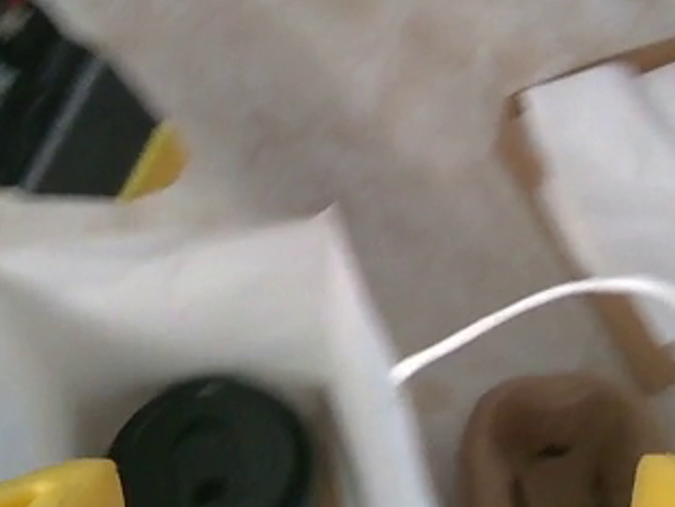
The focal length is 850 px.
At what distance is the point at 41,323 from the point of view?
289mm

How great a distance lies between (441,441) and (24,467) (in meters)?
0.29

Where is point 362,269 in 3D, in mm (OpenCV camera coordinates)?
(17, 10, 560)

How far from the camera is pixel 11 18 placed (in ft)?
0.93

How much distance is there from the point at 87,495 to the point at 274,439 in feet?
0.88

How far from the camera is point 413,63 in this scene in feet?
2.12

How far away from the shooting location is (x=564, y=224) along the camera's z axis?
0.54 metres

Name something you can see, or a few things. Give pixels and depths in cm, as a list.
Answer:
- takeout coffee [213,480]: 33.7 cm

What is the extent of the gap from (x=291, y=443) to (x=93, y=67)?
0.17 m

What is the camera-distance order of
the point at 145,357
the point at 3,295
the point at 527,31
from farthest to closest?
the point at 527,31 → the point at 145,357 → the point at 3,295

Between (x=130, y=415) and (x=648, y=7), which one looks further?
(x=648, y=7)

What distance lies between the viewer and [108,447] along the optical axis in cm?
37.1

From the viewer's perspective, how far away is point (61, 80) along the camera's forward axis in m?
0.29

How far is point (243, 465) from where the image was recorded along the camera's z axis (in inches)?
13.42

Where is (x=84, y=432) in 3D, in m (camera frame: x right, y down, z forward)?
(-0.099, 0.070, 0.345)

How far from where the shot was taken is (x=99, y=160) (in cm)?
31.1

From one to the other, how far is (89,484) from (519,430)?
1.297 ft

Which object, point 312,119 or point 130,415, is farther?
point 312,119
